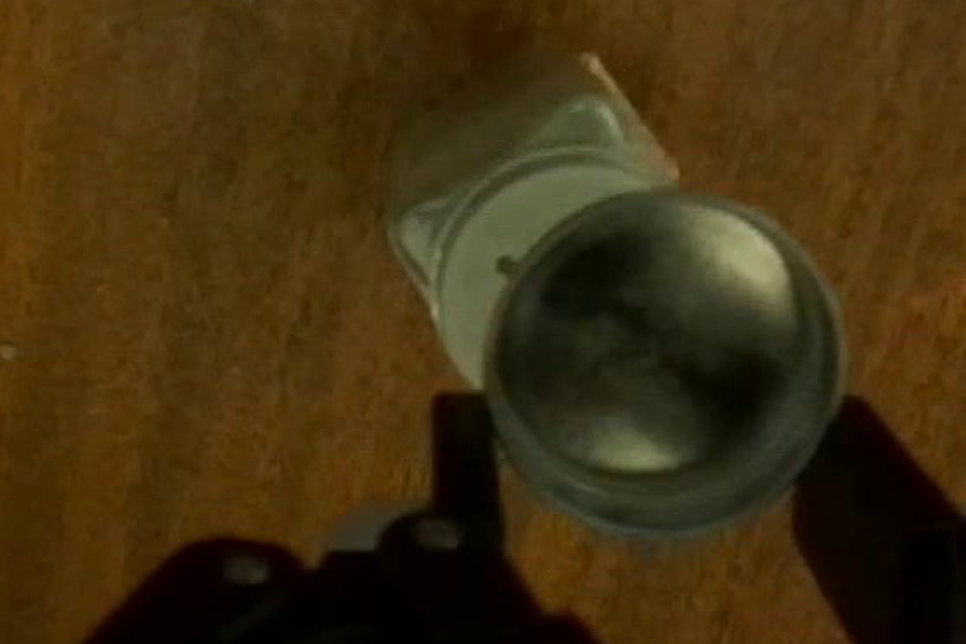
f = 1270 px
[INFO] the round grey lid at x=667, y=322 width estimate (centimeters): 4.2
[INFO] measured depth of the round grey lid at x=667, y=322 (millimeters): 158
